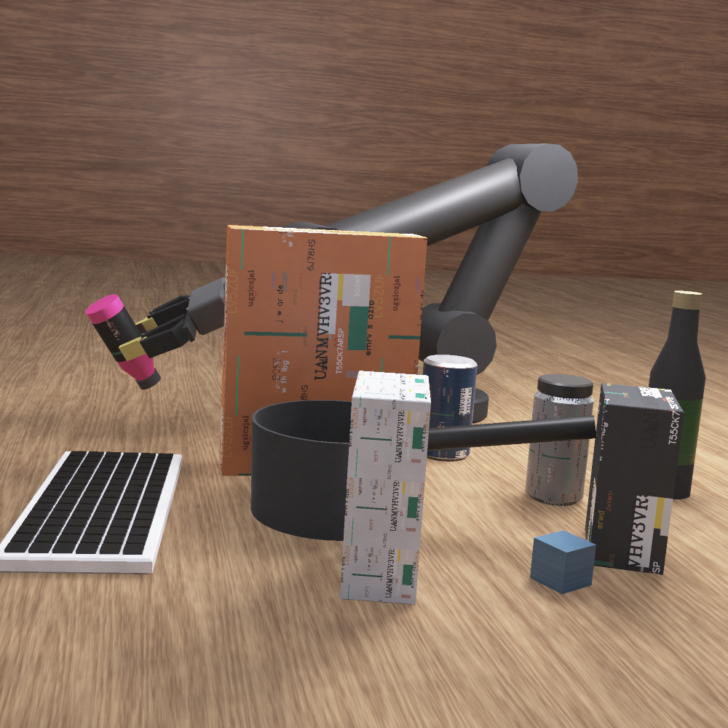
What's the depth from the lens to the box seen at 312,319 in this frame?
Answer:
103.5 cm
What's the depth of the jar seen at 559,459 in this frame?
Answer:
100.3 cm
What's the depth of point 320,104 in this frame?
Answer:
349.6 cm
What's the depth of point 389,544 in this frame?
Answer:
74.9 cm
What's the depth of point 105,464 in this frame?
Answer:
101.1 cm
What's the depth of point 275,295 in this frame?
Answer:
102.1 cm
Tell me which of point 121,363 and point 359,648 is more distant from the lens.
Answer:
Point 121,363
